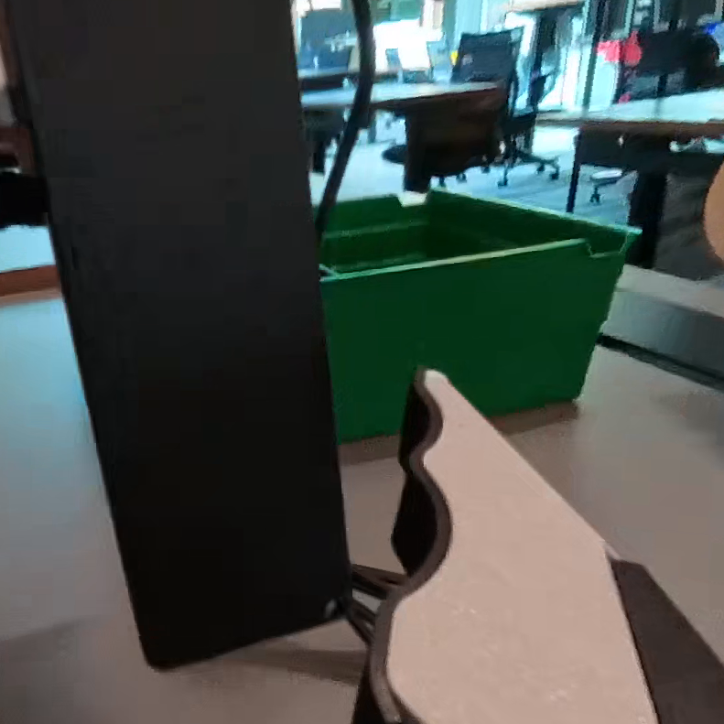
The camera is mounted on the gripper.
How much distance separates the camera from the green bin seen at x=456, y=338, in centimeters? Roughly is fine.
44 cm

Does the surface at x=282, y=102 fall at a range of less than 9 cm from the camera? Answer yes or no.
no

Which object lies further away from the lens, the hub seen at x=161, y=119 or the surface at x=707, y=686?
the hub seen at x=161, y=119

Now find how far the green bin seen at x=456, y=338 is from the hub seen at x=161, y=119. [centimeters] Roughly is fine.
33 cm

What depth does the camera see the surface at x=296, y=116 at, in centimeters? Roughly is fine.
12 cm

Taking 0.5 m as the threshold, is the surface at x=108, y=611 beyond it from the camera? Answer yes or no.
no

